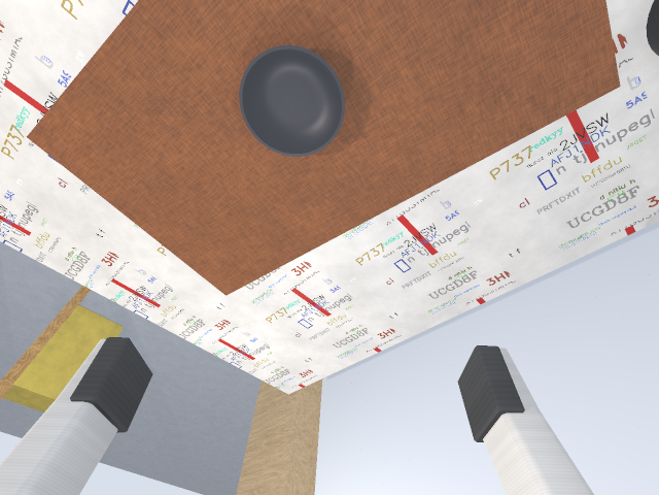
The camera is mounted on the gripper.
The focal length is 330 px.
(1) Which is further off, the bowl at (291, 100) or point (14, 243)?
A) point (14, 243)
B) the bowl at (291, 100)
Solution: A)
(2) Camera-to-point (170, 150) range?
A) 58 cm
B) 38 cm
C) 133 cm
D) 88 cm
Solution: B)
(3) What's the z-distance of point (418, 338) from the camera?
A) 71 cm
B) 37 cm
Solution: A)
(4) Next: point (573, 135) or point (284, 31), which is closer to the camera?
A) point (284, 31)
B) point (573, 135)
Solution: A)
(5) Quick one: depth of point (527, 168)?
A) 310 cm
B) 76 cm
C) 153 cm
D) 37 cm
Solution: D)
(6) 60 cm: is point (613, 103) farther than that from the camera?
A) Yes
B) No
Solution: B)
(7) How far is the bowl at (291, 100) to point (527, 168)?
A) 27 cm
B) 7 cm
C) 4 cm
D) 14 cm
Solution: A)
